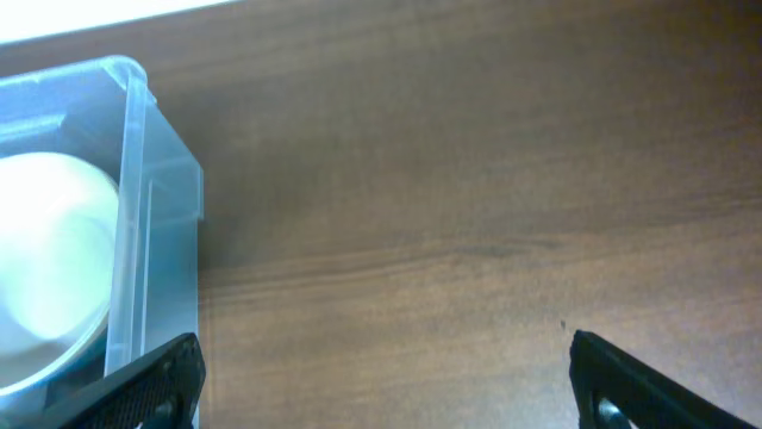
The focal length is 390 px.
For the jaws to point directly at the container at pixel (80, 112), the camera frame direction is up.
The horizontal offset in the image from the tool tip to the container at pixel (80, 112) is twenty-seven centimetres left.
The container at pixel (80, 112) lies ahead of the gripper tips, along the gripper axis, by twenty-eight centimetres.
